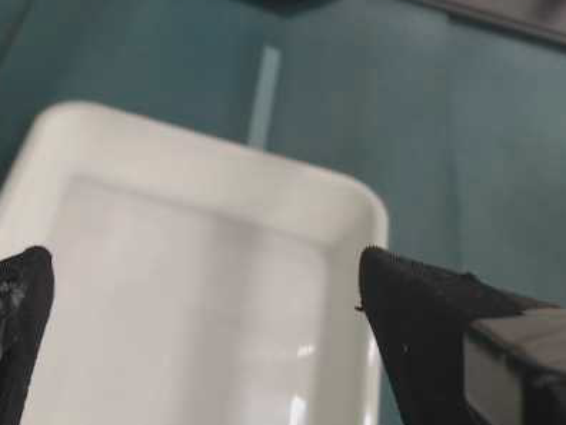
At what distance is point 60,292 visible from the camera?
0.517 metres

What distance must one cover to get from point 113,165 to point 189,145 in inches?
2.03

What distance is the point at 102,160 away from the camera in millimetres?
582

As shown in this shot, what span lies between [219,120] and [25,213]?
0.179m

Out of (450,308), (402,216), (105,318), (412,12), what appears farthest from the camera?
(412,12)

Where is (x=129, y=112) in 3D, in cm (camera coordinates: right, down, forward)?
(-10.7, -7.0, 63.2)

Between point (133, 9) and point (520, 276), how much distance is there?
355 millimetres

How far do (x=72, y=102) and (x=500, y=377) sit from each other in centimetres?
49.0

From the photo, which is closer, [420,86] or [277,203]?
[277,203]

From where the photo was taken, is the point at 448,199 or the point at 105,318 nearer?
the point at 105,318

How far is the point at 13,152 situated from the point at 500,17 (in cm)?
47.8

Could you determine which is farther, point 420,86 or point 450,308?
point 420,86

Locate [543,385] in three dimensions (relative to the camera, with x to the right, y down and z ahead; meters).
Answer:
(0.029, 0.019, 0.101)

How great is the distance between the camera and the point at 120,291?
52.9 centimetres

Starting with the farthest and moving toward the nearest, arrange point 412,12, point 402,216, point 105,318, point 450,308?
1. point 412,12
2. point 402,216
3. point 105,318
4. point 450,308

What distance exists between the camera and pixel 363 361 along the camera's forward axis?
0.499 meters

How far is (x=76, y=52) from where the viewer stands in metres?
0.660

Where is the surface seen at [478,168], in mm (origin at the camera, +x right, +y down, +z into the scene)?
(147, -33, 699)

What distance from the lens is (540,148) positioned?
739mm

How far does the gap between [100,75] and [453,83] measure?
295 millimetres

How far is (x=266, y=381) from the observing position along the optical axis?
515 millimetres

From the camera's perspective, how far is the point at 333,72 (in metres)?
0.729

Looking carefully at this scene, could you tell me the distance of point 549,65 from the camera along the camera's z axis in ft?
2.708
